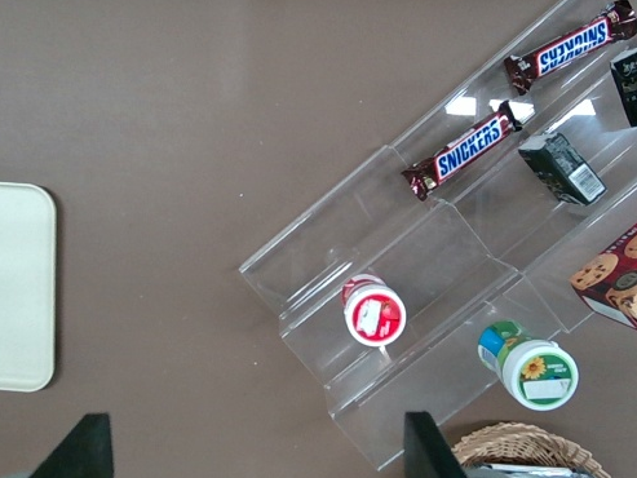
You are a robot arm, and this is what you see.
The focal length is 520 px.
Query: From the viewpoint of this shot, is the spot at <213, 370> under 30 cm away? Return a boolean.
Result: false
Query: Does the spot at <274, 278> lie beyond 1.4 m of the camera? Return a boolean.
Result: false
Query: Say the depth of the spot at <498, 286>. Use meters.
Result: ~0.498 m
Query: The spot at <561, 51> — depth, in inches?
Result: ~21.2 in
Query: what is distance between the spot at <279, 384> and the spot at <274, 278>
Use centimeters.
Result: ~13.3 cm
